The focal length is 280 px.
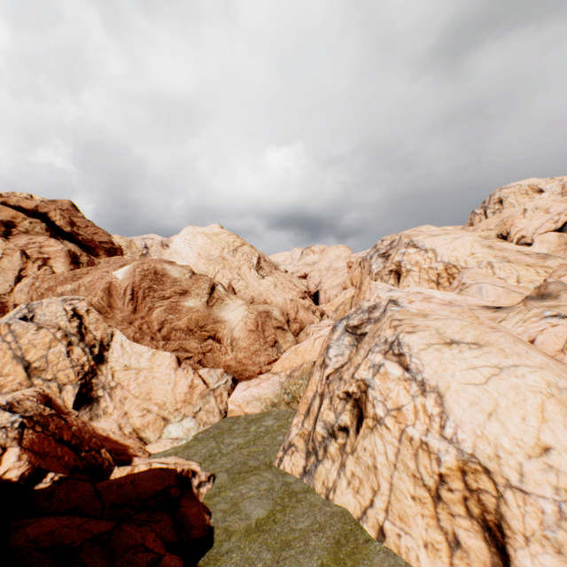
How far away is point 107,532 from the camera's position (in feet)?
30.1

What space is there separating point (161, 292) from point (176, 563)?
20.2m

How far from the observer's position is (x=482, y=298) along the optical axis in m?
21.5

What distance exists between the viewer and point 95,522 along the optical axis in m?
9.44

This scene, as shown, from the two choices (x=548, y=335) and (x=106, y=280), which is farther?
(x=106, y=280)

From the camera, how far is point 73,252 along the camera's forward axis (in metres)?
35.2

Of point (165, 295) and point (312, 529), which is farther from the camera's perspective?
point (165, 295)

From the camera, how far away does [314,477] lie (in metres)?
11.5

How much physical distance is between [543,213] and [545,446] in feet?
138

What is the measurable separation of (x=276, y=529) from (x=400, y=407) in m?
5.80

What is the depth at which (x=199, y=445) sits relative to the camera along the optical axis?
1733 cm

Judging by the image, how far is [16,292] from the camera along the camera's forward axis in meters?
27.7

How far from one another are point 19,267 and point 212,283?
20.3 metres

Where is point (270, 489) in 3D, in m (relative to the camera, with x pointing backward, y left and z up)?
(-11.70, 0.53, -8.50)

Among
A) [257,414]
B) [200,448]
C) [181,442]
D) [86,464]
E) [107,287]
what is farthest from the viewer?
[107,287]

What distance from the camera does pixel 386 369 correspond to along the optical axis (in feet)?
32.8

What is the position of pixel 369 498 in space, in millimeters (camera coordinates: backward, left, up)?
(-9141, -2785, -6927)

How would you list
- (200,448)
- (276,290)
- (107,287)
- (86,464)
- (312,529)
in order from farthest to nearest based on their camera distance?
(276,290) → (107,287) → (200,448) → (86,464) → (312,529)

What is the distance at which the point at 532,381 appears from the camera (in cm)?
804

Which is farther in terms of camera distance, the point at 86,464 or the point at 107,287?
the point at 107,287

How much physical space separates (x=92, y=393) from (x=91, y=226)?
1354 inches

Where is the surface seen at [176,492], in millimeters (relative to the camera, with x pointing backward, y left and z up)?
(-11297, 4254, -8314)

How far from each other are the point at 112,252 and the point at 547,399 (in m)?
51.6
